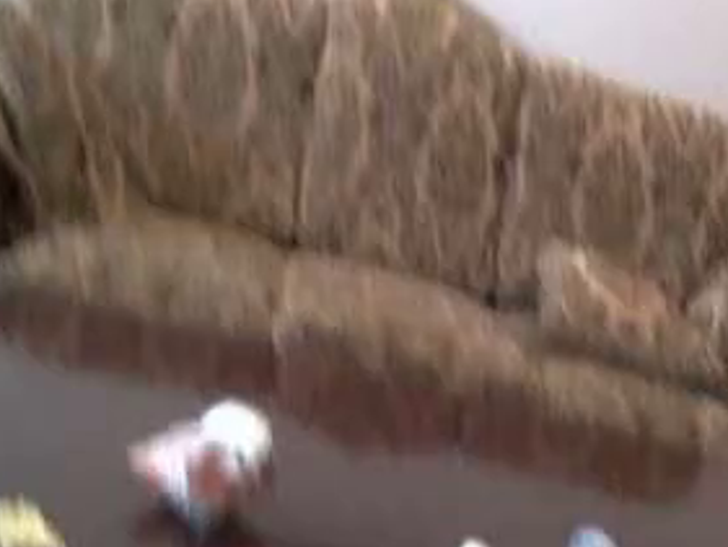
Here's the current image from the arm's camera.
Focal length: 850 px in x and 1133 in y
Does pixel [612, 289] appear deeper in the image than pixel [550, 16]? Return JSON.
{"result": false}
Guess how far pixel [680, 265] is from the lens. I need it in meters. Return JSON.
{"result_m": 2.33}
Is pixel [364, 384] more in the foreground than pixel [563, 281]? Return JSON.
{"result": true}
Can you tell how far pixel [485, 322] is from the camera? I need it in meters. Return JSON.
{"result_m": 1.98}
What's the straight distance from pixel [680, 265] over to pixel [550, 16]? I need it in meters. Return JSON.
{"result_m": 0.71}
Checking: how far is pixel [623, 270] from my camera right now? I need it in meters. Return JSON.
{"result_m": 2.15}
